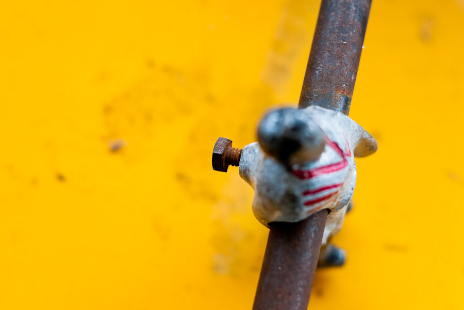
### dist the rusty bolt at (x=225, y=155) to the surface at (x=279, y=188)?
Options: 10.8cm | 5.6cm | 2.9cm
2.9cm

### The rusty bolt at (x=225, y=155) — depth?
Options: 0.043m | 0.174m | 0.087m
0.174m

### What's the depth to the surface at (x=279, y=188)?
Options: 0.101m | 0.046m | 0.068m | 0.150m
0.150m

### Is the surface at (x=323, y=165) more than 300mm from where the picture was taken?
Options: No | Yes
No

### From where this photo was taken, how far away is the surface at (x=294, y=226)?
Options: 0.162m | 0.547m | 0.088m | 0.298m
0.162m

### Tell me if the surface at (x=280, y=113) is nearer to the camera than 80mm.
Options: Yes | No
No

